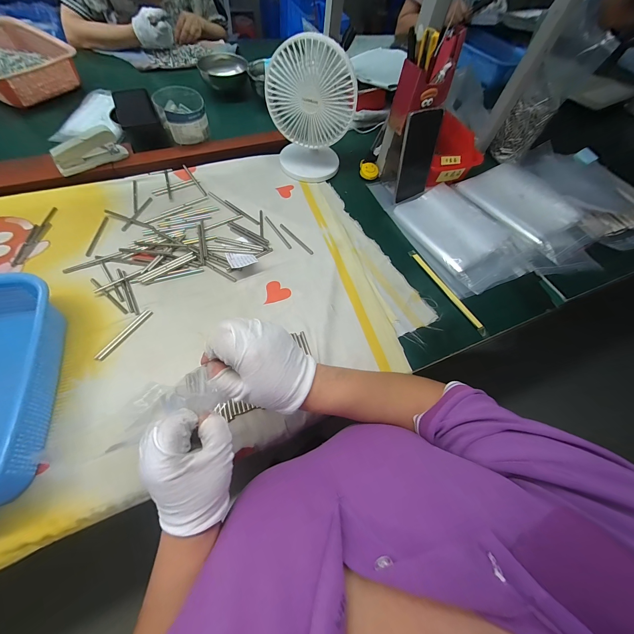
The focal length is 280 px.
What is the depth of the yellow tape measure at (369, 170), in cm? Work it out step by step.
Edges: (369, 161), (369, 181)
True size ~ 4.7 cm
Apparent size = 181 - 161 = 20 px
Depth = focal length * true size / apparent size = 280 * 4.7 / 20 = 65.8 cm
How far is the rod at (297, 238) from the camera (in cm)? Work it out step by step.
Edges: (280, 224), (313, 254)
True size ~ 8.5 cm
Apparent size = sqrt((313 - 280)**2 + (254 - 224)**2) = 45 px
Depth = focal length * true size / apparent size = 280 * 8.5 / 45 = 52.9 cm
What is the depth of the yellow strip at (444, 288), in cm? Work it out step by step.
Edges: (412, 251), (486, 335)
True size ~ 20.4 cm
Apparent size = sqrt((486 - 412)**2 + (335 - 251)**2) = 112 px
Depth = focal length * true size / apparent size = 280 * 20.4 / 112 = 51.0 cm
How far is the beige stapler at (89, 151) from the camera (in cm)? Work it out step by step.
Edges: (56, 167), (117, 138)
True size ~ 12.9 cm
Apparent size = sqrt((117 - 56)**2 + (167 - 138)**2) = 68 px
Depth = focal length * true size / apparent size = 280 * 12.9 / 68 = 53.1 cm
